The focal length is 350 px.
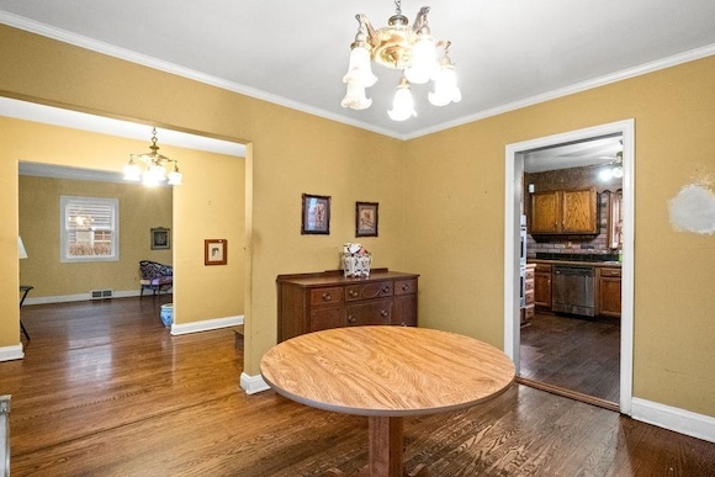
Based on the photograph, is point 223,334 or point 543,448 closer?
point 543,448

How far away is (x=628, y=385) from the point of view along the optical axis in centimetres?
244

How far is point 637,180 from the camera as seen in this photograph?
2.43 metres

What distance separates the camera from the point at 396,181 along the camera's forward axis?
419cm

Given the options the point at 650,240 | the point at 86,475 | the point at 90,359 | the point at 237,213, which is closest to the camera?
the point at 86,475

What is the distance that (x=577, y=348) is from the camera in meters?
3.89

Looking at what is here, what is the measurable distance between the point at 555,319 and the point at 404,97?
506cm

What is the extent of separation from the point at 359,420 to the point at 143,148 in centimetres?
429

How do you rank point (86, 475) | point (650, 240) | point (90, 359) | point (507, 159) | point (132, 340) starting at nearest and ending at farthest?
point (86, 475) < point (650, 240) < point (507, 159) < point (90, 359) < point (132, 340)

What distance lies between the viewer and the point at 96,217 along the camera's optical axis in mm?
7771

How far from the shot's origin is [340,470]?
1.93 metres

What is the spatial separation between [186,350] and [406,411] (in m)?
3.78

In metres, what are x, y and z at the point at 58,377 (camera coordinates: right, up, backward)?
(-2.72, -1.27, -3.30)

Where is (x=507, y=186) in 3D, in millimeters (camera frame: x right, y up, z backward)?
(1401, 482, -3163)

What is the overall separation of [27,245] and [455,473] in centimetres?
865

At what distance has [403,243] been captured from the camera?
4233mm

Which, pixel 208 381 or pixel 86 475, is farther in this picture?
pixel 208 381

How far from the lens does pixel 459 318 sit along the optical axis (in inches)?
141

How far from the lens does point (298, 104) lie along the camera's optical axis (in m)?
3.29

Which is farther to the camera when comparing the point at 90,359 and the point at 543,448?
the point at 90,359

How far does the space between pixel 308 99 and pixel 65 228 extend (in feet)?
23.2

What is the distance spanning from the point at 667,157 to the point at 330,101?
2661 mm

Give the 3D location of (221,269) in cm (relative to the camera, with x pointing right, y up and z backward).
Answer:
(-202, -46, -527)
